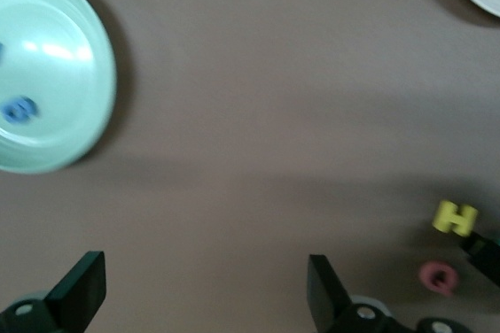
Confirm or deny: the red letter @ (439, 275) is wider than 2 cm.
Yes

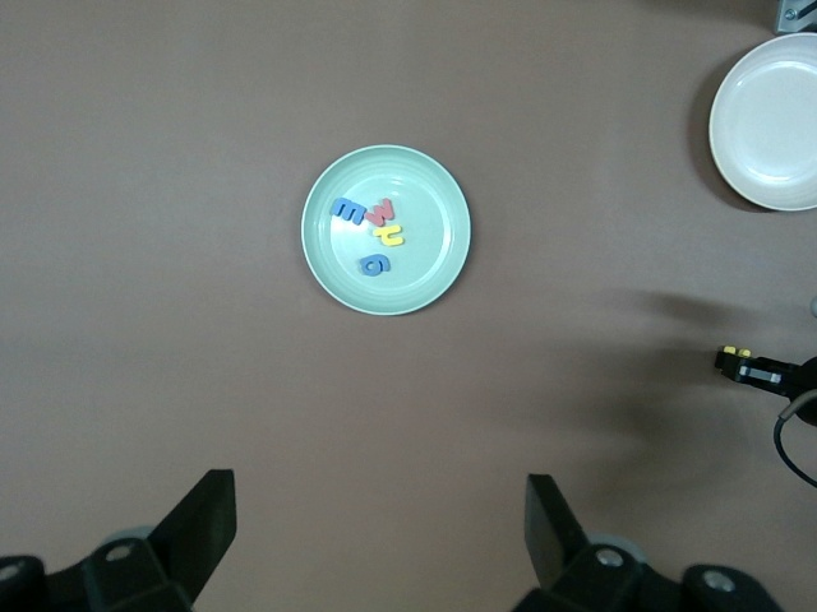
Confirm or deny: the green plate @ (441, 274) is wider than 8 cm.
Yes

